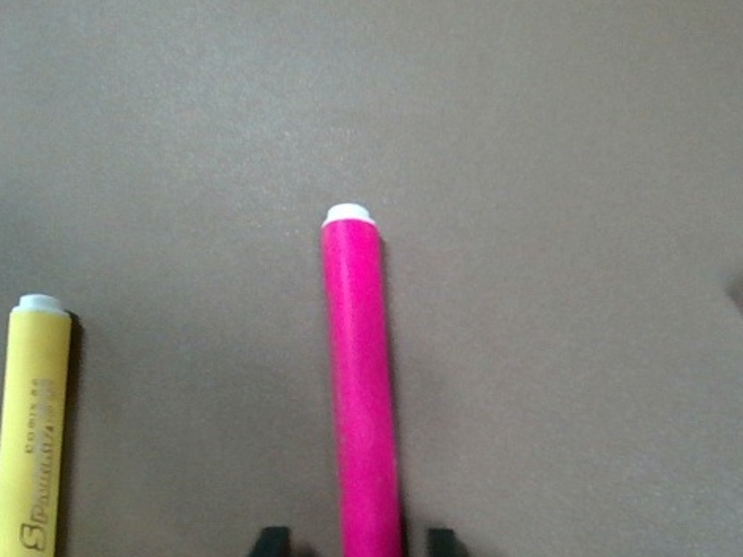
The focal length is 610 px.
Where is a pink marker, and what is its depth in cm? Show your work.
Position in the image: (350, 242)
Edge pixels: (338, 469), (395, 465)
Size in the image = sqrt((395 - 338)^2 + (469 - 465)^2) = 57 px
True size ≈ 1.4 cm
Distance = focal length * true size / size in the image = 610 * 1.4 / 57 = 15.0 cm
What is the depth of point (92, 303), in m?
0.181
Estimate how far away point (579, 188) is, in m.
0.166
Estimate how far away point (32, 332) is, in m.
0.171
